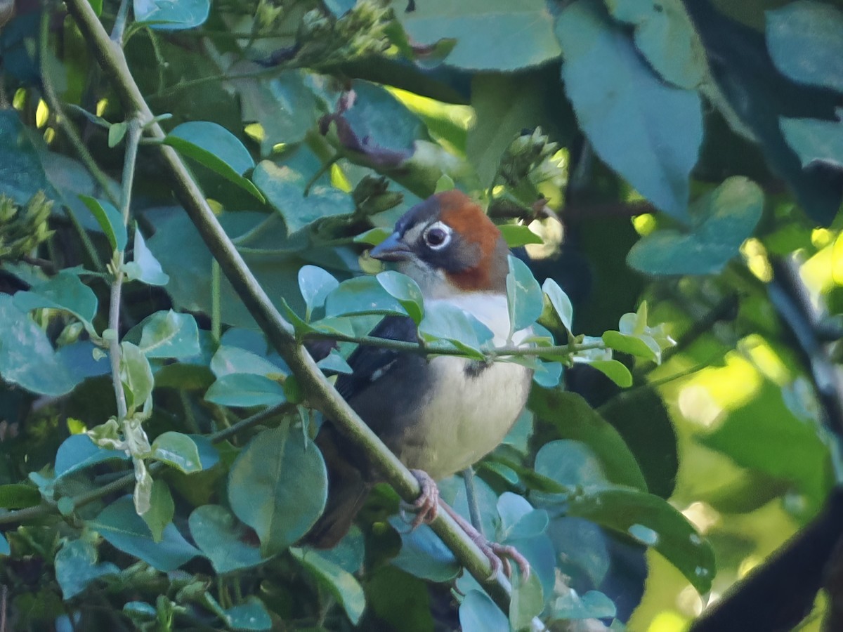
1. What distance separates the bird from the camera?
That's 59.9cm.
2. Please determine whether the spot at pixel (766, 283) is closer to the camera than the green leaf at pixel (197, 262).
no
3. Am I right that the spot at pixel (640, 154) is closer to the camera than the spot at pixel (437, 261), or not?
yes
4. What depth does the camera see the spot at pixel (293, 248) at?
It's about 56.4cm away.
